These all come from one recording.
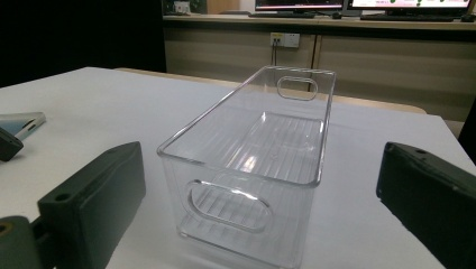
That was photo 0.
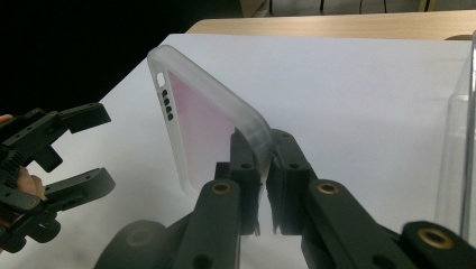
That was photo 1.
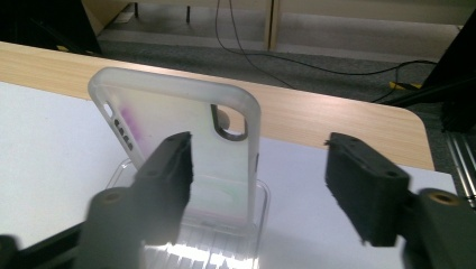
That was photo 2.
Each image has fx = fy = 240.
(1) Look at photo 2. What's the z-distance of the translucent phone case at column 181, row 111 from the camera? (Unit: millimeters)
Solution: 94 mm
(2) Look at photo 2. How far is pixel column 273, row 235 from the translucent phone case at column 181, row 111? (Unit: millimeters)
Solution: 149 mm
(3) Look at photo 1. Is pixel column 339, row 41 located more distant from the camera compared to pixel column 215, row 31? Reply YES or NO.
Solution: NO
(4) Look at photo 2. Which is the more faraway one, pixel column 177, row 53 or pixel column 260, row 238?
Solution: Pixel column 177, row 53
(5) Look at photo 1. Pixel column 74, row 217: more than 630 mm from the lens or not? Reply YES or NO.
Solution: NO
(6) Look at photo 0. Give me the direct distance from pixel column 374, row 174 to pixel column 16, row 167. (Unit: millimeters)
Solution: 380 mm
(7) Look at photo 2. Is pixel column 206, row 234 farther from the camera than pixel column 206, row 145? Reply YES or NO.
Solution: YES
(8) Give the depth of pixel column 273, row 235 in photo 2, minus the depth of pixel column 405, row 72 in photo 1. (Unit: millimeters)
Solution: -85 mm
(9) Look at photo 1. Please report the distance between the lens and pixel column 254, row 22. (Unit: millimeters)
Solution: 529 mm
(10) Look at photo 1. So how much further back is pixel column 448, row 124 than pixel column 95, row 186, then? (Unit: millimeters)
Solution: 54 mm
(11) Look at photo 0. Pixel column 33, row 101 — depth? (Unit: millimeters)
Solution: 436 mm
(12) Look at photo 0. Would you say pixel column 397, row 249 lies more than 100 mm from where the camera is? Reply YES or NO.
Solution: YES
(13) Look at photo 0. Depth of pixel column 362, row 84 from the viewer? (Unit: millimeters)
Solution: 1416 mm
